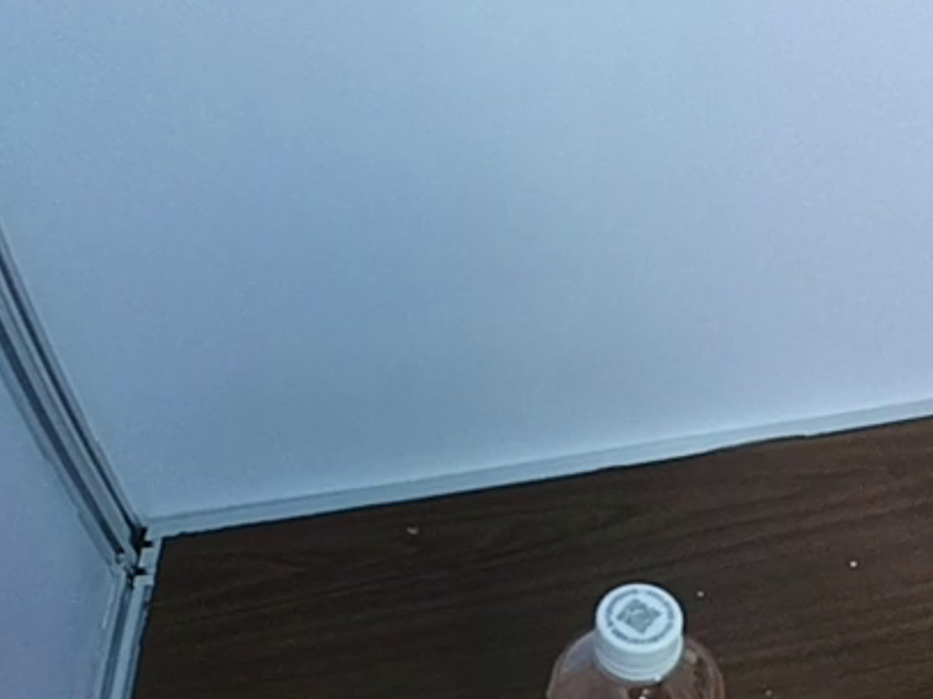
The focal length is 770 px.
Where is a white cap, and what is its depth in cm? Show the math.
Position in the image: (640, 617)
Endpoints: (638, 583), (638, 681)
Size in pixels = 681 - 583 = 98 px
Actual size: about 3.4 cm
Depth = focal length * actual size / size in pixels = 770 * 3.4 / 98 = 26.7 cm
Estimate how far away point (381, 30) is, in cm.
39.1
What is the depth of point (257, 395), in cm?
52.6
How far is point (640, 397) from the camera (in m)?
0.58
